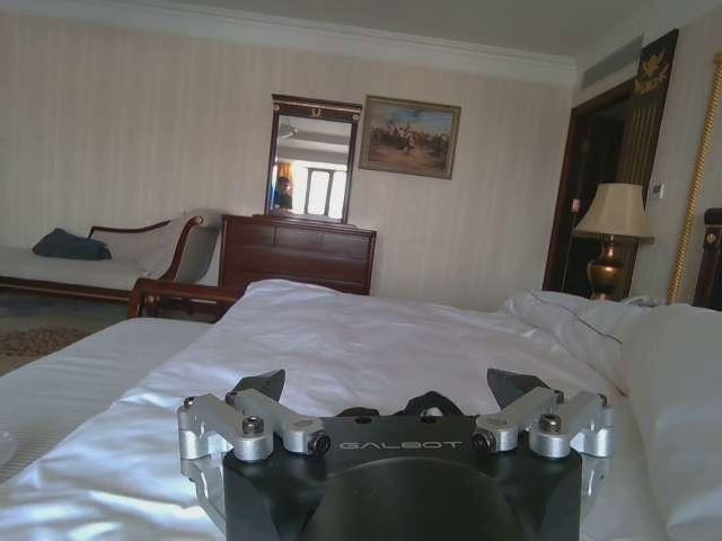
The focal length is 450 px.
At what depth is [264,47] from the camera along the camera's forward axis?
355.9 cm

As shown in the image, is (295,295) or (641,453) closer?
(641,453)

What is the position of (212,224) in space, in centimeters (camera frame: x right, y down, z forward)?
(-105.9, -36.8, 312.4)

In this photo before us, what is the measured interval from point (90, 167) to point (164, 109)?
0.766 meters

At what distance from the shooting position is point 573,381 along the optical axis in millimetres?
1010

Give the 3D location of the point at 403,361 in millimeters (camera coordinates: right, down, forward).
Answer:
(91, 192, 1012)

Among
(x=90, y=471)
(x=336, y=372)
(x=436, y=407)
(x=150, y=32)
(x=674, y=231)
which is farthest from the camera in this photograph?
(x=150, y=32)

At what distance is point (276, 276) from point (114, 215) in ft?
5.056

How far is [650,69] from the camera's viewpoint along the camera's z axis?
271.4 cm

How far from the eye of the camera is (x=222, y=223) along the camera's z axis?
128.65 inches

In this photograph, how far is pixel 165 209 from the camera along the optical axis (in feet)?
12.036

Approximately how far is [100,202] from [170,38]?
1436mm

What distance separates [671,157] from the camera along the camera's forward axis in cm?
247.2

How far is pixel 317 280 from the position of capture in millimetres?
3338

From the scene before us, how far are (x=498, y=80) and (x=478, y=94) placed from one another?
19.5cm

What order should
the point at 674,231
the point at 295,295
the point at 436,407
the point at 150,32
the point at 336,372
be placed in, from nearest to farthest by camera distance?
the point at 436,407, the point at 336,372, the point at 295,295, the point at 674,231, the point at 150,32

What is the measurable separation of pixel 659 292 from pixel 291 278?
234.9 centimetres

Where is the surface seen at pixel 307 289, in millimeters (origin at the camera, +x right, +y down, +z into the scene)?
(-219, 47, 1751)

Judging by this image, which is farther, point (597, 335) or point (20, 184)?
point (20, 184)

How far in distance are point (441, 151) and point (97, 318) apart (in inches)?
116.39

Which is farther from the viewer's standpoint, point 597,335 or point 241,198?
point 241,198

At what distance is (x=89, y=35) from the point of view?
348.3cm

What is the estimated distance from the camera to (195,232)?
3056mm
